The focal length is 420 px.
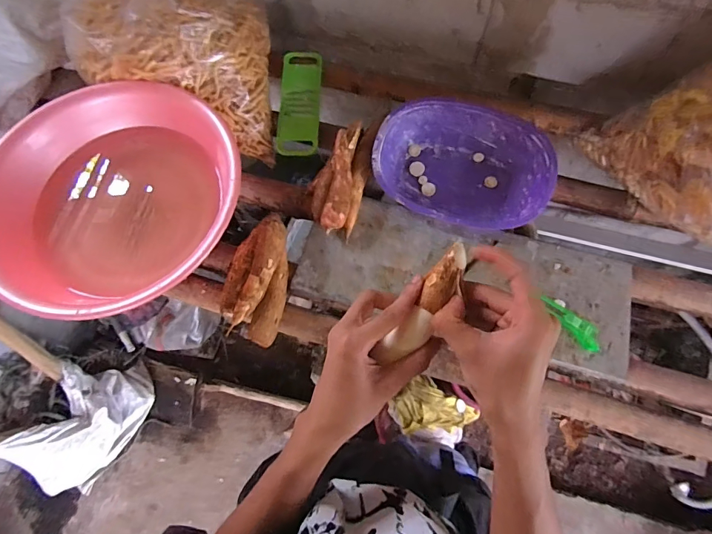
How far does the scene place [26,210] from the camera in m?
0.68

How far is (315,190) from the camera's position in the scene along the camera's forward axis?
0.73 m

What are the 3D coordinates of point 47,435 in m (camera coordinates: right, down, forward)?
(-0.920, 0.502, 1.223)

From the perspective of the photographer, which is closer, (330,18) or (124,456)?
(330,18)

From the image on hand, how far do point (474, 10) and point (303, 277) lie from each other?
0.61m

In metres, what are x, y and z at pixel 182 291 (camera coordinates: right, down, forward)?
(-0.292, 0.041, 0.698)

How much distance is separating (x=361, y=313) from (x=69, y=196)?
0.64m

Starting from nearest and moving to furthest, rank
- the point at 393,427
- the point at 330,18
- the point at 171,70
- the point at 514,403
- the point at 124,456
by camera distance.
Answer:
1. the point at 514,403
2. the point at 171,70
3. the point at 330,18
4. the point at 393,427
5. the point at 124,456

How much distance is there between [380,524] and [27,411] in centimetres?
133.3

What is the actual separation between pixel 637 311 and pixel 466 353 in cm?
145.7

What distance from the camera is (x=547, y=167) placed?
0.72m

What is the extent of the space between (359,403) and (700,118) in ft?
2.21

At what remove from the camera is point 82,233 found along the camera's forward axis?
741 millimetres

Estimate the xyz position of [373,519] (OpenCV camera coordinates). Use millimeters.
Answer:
(17, 249, 413)

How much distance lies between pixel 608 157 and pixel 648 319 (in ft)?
3.25

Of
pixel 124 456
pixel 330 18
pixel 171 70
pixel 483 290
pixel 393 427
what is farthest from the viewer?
pixel 124 456

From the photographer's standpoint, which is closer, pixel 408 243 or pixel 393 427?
pixel 408 243

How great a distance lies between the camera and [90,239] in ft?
2.45

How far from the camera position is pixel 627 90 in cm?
88.4

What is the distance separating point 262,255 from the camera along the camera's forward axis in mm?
638

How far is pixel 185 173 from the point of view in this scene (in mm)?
762

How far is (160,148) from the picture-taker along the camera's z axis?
0.77m

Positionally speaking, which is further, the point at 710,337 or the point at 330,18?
the point at 710,337
